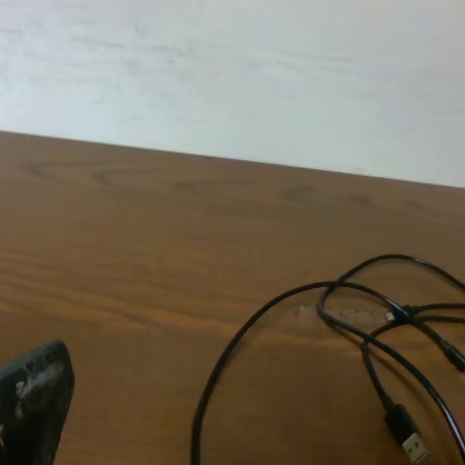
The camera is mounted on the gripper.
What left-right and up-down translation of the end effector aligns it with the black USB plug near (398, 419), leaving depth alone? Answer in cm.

Right 7.9 centimeters and down 14.8 centimeters

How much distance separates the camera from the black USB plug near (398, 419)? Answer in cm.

26.6 centimeters

